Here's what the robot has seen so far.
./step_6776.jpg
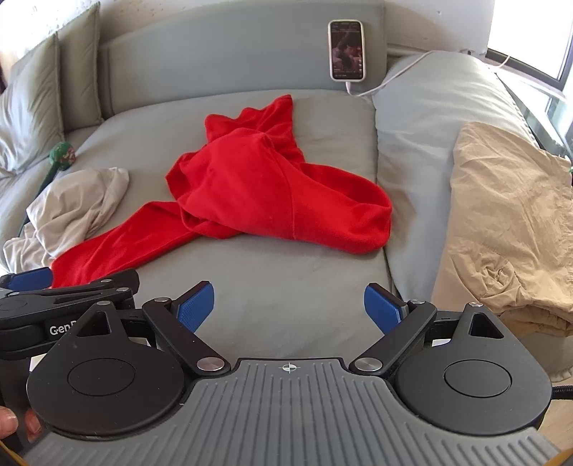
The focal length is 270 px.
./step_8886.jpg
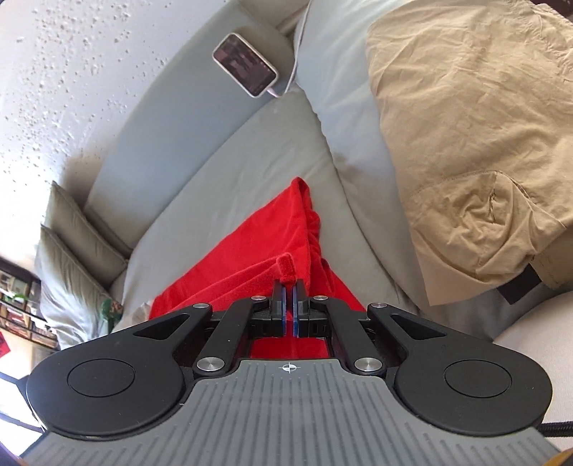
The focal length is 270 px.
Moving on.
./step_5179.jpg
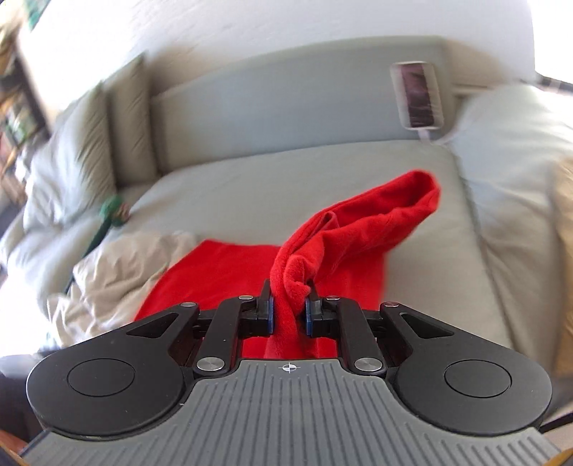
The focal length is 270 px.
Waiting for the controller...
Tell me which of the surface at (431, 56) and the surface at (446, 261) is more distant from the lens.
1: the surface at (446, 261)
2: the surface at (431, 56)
2
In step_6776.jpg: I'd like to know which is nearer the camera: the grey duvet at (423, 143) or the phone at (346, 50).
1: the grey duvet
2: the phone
1
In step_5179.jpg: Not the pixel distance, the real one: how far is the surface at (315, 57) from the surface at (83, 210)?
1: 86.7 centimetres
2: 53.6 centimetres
1
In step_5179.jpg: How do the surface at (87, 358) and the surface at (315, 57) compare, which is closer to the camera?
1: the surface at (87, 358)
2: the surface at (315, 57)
1
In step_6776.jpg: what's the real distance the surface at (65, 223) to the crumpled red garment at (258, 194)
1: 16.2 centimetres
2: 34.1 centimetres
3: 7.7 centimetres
2
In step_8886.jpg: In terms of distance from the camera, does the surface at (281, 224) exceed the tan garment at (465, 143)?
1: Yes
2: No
1
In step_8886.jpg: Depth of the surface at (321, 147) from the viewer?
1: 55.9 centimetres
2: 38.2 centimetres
2
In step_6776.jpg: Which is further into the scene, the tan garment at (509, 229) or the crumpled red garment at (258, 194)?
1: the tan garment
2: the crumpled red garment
2
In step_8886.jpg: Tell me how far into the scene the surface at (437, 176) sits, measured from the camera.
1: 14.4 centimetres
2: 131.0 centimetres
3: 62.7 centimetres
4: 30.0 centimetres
1
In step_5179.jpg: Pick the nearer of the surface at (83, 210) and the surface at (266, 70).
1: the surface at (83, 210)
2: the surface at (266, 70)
2
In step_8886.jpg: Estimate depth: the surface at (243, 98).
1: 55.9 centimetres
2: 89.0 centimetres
1
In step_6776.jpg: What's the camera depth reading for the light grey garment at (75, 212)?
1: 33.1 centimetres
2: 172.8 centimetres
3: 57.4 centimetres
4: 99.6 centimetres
1
